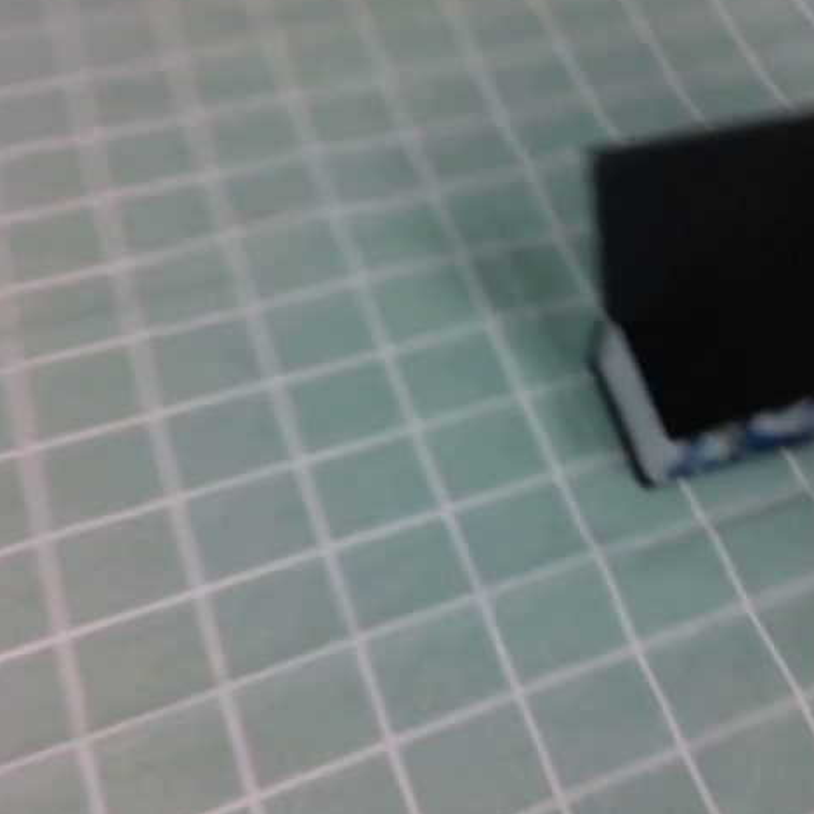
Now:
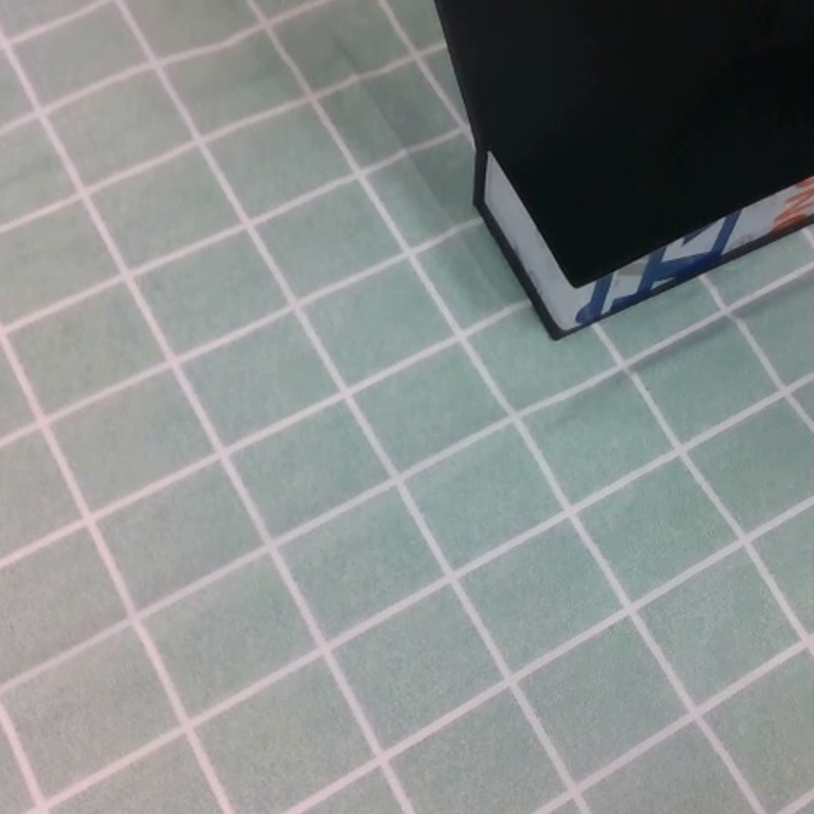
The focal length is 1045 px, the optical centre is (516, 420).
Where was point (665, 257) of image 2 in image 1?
[756, 429]
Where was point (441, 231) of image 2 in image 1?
[555, 381]
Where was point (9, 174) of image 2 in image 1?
[190, 284]
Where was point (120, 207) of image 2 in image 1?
[279, 323]
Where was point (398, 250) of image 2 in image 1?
[513, 393]
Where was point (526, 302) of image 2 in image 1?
[622, 452]
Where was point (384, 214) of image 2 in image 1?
[505, 359]
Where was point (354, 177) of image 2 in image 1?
[486, 327]
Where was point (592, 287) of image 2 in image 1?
[684, 443]
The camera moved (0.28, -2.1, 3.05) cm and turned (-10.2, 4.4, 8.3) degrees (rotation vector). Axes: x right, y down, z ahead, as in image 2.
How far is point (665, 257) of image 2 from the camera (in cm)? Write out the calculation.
Same point in image 1: (756, 429)
Lens distortion: small
With the camera's turn undone = (756, 429) rotated by (10.2, -4.4, -8.3) degrees = (662, 214)
Shift in y = 214 − 257 = -43 px
Pixels from centre = 214 − 420 = -206 px
Depth = (focal length × move down − pixels from centre × move ahead) ÷ shift = (1045 × (-2.1) − (-206) × 3.05) ÷ (-43) = (-2194.5 − (-628.3)) ÷ (-43) = -1566.2 ÷ (-43) = 36.4 cm
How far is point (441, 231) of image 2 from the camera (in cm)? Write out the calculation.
Same point in image 1: (555, 381)
Lens distortion: small
With the camera's turn undone = (555, 381) rotated by (10.2, -4.4, -8.3) degrees = (455, 192)
Shift in y = 192 − 231 = -39 px
Pixels from centre = 192 − 420 = -228 px
Depth = (focal length × move down − pixels from centre × move ahead) ÷ shift = (1045 × (-2.1) − (-228) × 3.05) ÷ (-39) = (-2194.5 − (-695.4)) ÷ (-39) = -1499.1 ÷ (-39) = 38.4 cm
